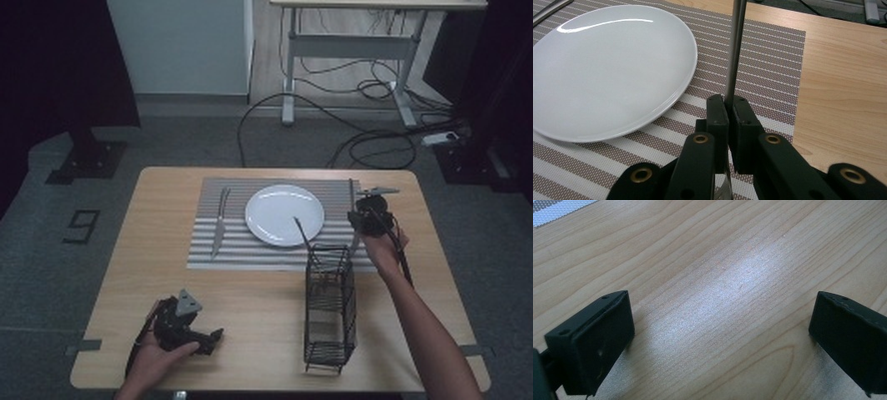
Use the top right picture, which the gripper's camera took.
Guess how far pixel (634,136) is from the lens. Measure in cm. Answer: 18.2cm
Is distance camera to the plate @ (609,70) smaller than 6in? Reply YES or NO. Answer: NO
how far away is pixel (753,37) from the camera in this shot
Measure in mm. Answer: 249mm
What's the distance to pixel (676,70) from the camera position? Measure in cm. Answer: 21.3cm
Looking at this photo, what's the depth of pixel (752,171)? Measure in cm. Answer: 8.0cm
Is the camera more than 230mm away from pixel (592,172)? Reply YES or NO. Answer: NO
